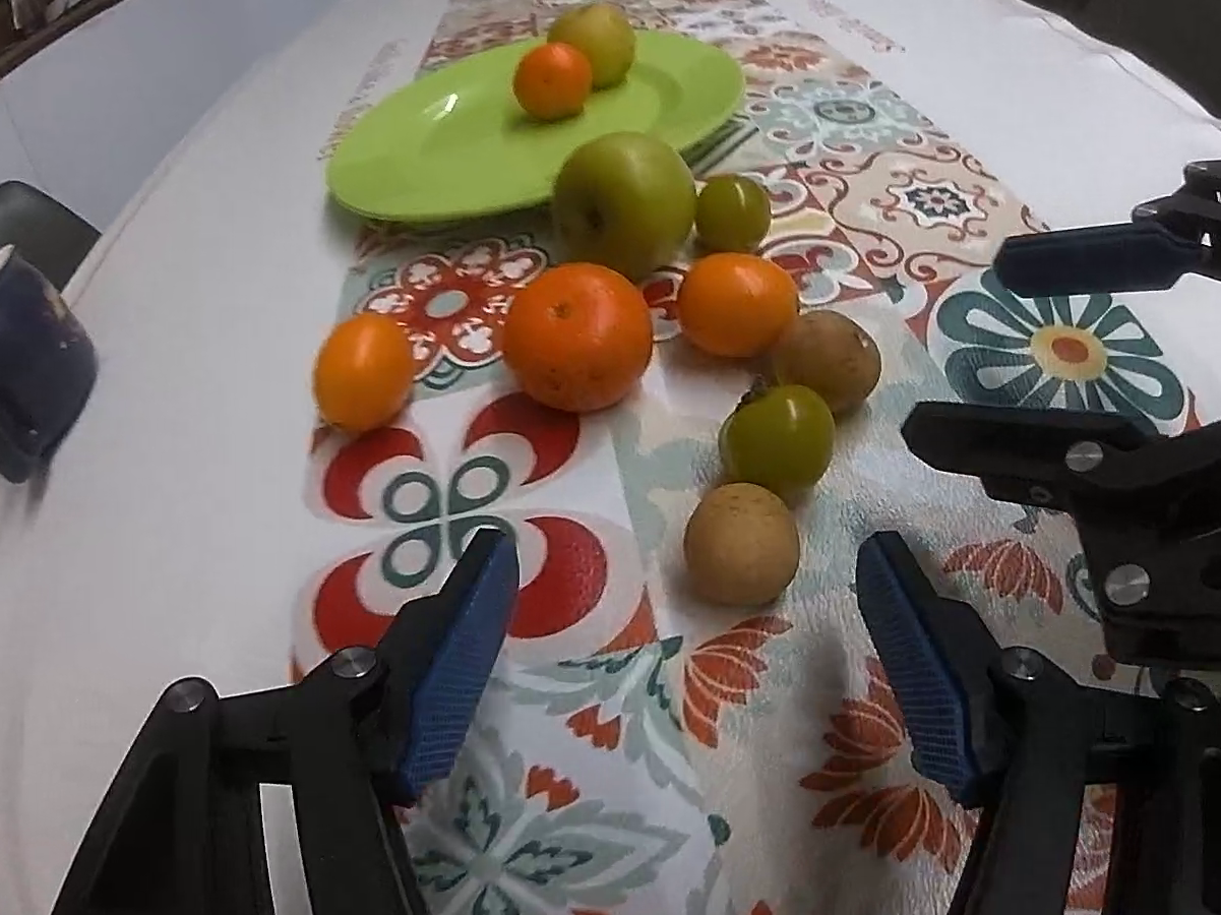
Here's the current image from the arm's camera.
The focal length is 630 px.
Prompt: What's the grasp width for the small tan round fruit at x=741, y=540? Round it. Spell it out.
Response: one inch

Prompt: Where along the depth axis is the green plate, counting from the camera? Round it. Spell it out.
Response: twelve inches

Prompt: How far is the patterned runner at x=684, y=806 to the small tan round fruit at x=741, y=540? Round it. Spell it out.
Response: two inches

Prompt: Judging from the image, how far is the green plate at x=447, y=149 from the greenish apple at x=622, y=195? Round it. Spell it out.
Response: six inches

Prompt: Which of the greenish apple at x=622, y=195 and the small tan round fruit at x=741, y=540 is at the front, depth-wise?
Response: the small tan round fruit

